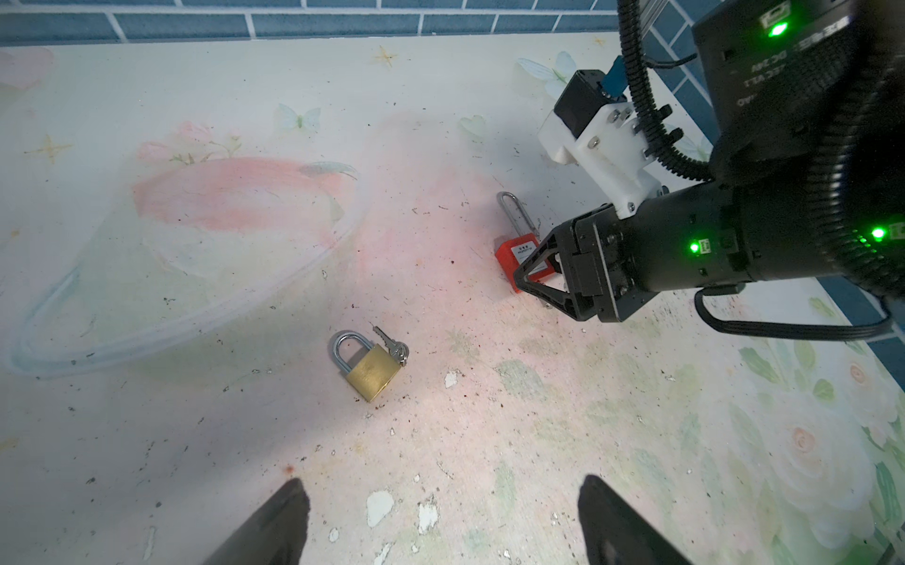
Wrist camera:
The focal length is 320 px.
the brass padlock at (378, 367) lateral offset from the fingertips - 1.8 in left
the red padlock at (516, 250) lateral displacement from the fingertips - 3.0 in right
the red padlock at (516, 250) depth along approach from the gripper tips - 9.2 in
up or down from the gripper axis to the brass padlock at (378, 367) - down
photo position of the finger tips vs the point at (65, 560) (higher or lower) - higher
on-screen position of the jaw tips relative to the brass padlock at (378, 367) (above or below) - below
